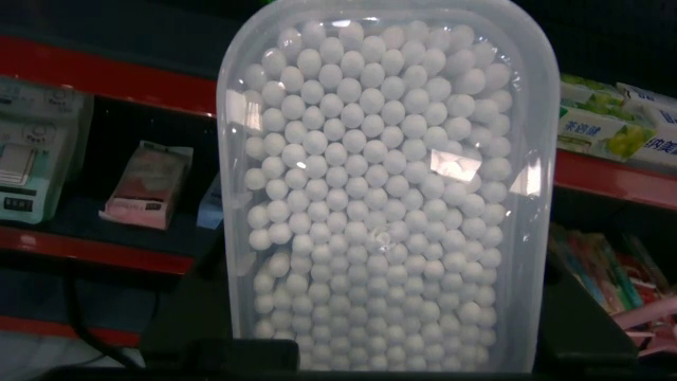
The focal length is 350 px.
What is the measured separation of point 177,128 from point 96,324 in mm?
542

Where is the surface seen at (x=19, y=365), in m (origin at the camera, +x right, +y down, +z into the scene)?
(-0.766, 0.422, 0.849)

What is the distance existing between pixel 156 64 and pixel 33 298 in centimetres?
89.1

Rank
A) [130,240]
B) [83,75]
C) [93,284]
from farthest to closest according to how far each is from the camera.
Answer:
[93,284] > [130,240] > [83,75]

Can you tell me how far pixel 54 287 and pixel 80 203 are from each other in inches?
15.00

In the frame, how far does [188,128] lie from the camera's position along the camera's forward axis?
0.81 meters

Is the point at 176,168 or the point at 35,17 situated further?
the point at 176,168

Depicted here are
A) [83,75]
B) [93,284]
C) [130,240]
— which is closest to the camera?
[83,75]

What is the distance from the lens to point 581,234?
34.02 inches

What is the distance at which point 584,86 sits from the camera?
406 mm

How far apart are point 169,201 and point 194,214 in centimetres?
5.4

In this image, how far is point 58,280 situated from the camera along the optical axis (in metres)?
0.91

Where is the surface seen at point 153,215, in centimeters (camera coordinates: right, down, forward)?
(-34.8, 4.6, 66.6)

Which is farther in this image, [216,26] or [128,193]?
[128,193]

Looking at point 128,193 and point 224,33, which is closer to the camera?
point 224,33

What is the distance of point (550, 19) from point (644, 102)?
25.1cm

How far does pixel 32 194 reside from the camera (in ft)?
2.08

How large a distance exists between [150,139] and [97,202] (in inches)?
7.50

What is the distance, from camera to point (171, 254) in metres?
0.66

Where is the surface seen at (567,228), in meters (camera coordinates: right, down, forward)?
(0.601, 0.094, 0.895)

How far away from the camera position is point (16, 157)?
0.64 meters

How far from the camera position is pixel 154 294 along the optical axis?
943mm

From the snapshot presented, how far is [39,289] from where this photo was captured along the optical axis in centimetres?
89.6
